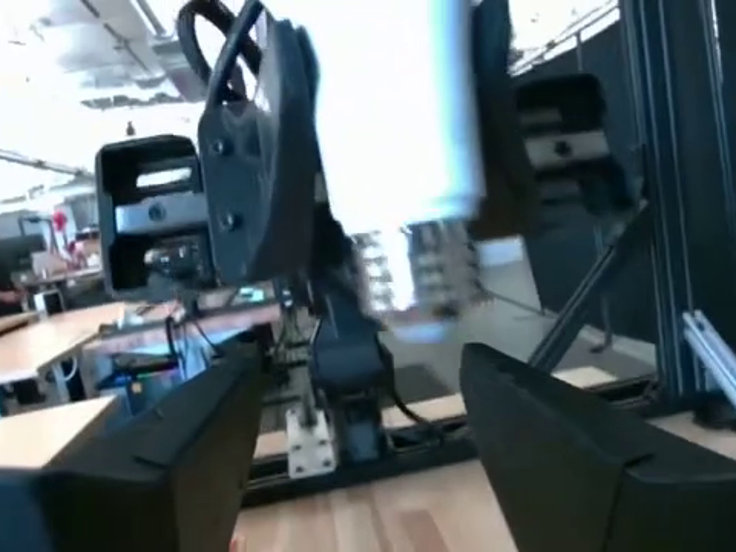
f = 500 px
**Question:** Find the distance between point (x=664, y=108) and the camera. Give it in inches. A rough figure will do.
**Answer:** 21

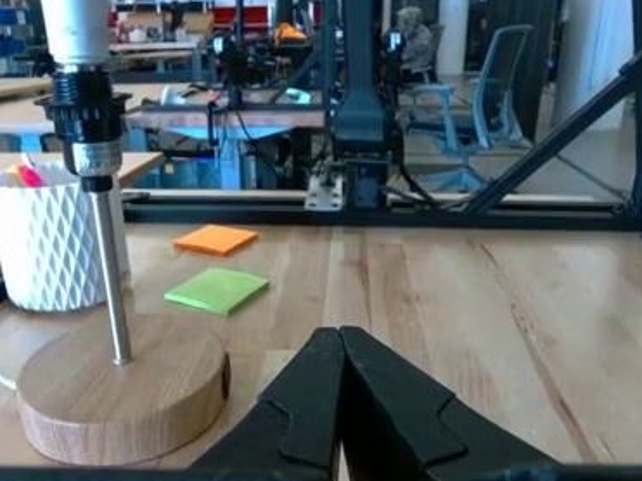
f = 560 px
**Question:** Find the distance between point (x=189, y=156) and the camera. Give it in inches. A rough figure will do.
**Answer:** 91

